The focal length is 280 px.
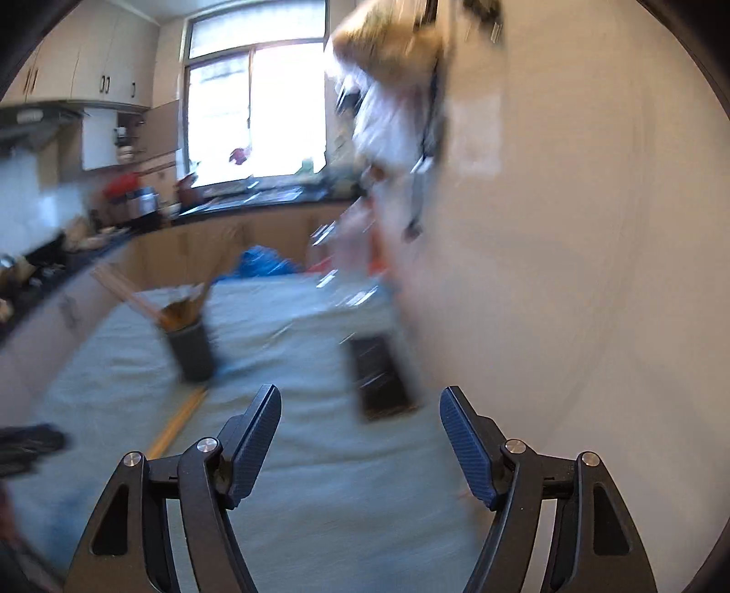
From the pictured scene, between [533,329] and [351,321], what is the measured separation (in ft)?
1.01

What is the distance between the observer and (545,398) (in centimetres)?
29.2

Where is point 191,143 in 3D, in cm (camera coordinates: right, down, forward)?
(-130.6, -133.2, 158.7)

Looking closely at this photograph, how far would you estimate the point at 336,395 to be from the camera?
1.163ft

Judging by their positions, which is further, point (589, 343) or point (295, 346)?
point (295, 346)

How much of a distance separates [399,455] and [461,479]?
7.3 cm

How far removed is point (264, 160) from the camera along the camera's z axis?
1.77m

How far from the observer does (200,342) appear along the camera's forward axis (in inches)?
13.34

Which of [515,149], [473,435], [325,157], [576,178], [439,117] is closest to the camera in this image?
[473,435]

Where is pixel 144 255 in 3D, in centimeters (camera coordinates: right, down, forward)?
(-136.8, -37.9, 136.9)

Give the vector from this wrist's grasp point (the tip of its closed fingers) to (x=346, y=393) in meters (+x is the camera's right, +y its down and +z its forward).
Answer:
(-0.019, 0.066, 0.228)

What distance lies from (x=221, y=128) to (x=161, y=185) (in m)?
0.64

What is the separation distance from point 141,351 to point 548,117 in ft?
2.38

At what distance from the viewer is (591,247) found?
206 mm

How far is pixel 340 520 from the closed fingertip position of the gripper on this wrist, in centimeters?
17.6

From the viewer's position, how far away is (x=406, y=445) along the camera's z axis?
0.29 m

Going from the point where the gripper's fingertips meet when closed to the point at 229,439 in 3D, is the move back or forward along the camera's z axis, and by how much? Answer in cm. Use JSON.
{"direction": "back", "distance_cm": 5.3}

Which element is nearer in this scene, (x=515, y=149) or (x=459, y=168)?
(x=515, y=149)

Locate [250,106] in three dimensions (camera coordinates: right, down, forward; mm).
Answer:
(-807, -1546, 1529)

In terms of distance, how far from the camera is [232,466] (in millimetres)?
65

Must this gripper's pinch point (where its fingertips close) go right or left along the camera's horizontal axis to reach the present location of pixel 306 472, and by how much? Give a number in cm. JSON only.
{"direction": "left", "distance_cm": 5.7}

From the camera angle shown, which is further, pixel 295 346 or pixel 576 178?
pixel 295 346

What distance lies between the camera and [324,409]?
334 millimetres

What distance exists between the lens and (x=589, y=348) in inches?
8.61

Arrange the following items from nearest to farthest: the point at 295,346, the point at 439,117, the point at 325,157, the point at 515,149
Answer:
the point at 515,149 < the point at 295,346 < the point at 439,117 < the point at 325,157

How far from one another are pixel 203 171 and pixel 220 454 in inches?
91.79

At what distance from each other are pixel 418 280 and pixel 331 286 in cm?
27.6
